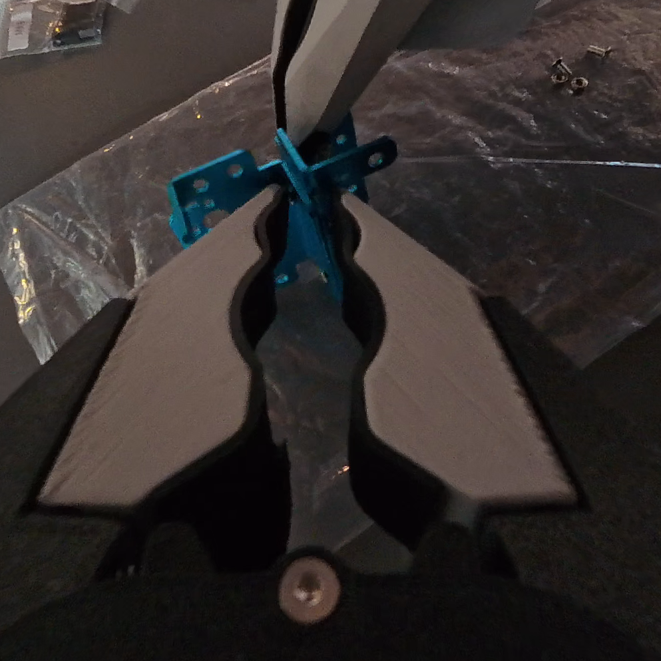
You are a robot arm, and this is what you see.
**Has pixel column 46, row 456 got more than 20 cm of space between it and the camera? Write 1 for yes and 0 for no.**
0

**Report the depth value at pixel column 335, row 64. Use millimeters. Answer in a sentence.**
The camera sees pixel column 335, row 64 at a depth of 122 mm.

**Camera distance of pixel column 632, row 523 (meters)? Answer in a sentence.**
The distance from the camera to pixel column 632, row 523 is 0.067 m.

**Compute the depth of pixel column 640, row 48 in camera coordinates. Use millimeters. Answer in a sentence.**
The distance between the lens and pixel column 640, row 48 is 199 mm.

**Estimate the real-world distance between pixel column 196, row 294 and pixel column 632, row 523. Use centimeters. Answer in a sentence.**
Between pixel column 196, row 294 and pixel column 632, row 523, the distance is 7.1 cm.

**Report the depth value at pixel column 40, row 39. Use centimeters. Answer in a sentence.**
The distance from the camera to pixel column 40, row 39 is 23.4 cm.

